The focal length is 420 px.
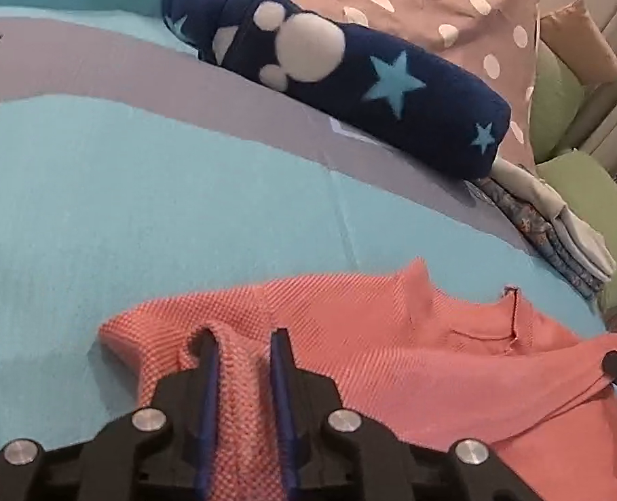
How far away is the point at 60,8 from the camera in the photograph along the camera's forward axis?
1.064 ft

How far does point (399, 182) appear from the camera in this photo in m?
0.314

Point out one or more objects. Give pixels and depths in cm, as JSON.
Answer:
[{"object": "pink shirt", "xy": [479, 367], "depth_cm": 17.9}, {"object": "blue blanket", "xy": [4, 238], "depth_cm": 12.5}]

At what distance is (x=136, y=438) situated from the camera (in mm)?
68

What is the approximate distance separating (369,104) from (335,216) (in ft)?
0.521

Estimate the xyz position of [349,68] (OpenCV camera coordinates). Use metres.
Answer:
(0.039, -0.153, 0.332)

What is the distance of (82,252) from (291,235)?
99 millimetres

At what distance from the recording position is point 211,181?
0.644 ft

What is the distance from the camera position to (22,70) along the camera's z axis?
19.8 cm

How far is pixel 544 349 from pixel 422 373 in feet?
0.597

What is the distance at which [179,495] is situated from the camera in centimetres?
6.3

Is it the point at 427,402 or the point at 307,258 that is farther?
the point at 307,258

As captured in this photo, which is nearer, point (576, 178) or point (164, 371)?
point (164, 371)

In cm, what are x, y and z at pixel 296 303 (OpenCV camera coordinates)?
(-0.4, 2.1, 16.3)

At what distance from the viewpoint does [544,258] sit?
1.374 feet

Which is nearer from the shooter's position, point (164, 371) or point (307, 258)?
point (164, 371)

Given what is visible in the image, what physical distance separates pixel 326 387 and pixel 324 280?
85 millimetres

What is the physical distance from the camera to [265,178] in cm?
22.0
